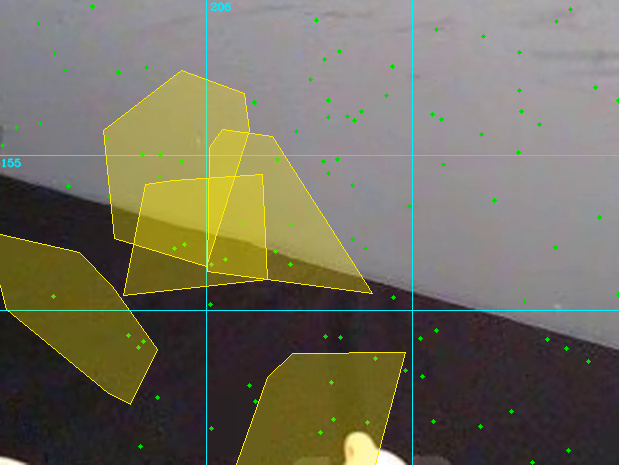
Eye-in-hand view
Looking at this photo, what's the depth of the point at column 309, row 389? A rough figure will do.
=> 44 cm from the camera.
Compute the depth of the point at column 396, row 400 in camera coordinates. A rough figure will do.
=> 42 cm, roughly.
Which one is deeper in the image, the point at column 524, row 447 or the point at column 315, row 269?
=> The farther one is the point at column 315, row 269.
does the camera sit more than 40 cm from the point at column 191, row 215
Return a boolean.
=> true
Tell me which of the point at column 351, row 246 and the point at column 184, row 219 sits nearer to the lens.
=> The point at column 351, row 246 is the nearer one.
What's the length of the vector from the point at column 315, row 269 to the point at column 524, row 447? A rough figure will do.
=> Somewhere around 21 cm.
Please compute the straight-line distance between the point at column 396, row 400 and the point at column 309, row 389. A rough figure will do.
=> Just about 5 cm.
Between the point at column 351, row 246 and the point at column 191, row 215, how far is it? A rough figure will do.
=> Around 16 cm, point to point.
